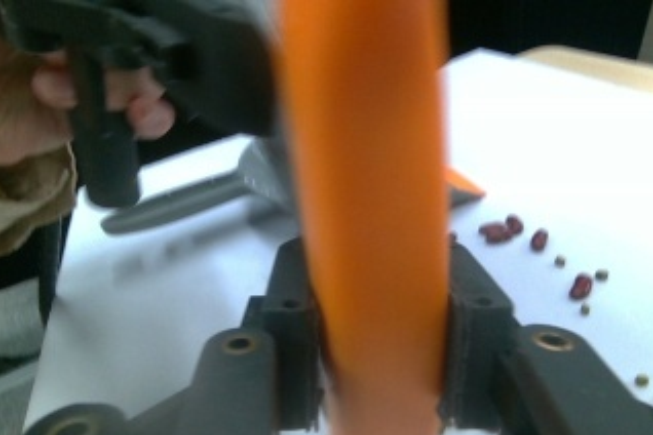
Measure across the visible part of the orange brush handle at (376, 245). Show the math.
Real size ≈ 2.4 cm
Endpoints: (307, 246), (446, 244)
Size in pixels = sqrt((446 - 307)^2 + (246 - 244)^2) = 139 px
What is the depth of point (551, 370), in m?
0.061
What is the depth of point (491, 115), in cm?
40.1
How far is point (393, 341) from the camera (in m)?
0.079
